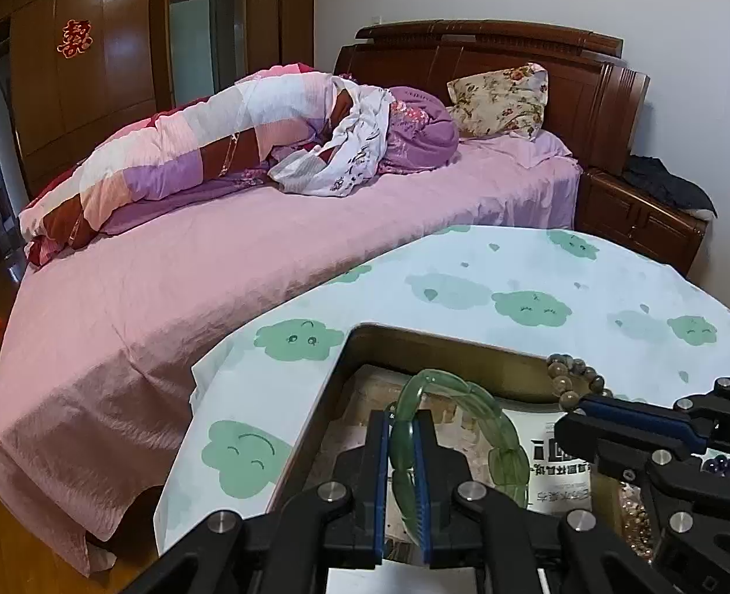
The point at (630, 74) is at a depth of 915 mm.
Between the point at (661, 98) and the point at (368, 43), the greater distance from the camera belongs to the point at (368, 43).
Of the two, the point at (282, 40) and the point at (155, 422), the one nearest the camera is the point at (155, 422).
The image puts the point at (178, 92) at a depth of 2728 mm.
